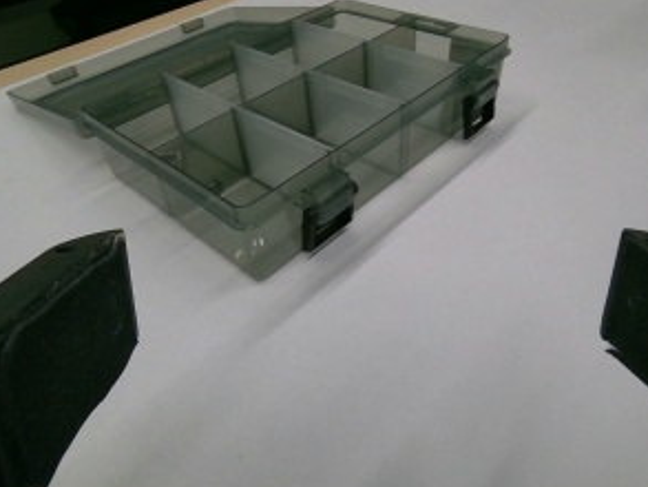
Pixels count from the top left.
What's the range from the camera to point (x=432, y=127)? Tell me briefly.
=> From where the picture was taken, point (x=432, y=127) is about 24.7 cm away.
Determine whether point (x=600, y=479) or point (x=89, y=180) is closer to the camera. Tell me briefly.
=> Weighing point (x=600, y=479) against point (x=89, y=180) for camera distance, the nearer is point (x=600, y=479).
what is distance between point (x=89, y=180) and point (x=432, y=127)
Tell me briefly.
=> Point (x=432, y=127) lies at a distance from point (x=89, y=180) of about 18.7 cm.
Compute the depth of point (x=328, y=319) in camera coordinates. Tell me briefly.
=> Measured from the camera, point (x=328, y=319) is 18.3 cm away.
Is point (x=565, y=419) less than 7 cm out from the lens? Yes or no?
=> No.
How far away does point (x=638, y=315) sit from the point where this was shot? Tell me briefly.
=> Relative to the camera, point (x=638, y=315) sits at a depth of 7.7 cm.
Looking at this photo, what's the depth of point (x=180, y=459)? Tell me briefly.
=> Point (x=180, y=459) is at a depth of 14.8 cm.
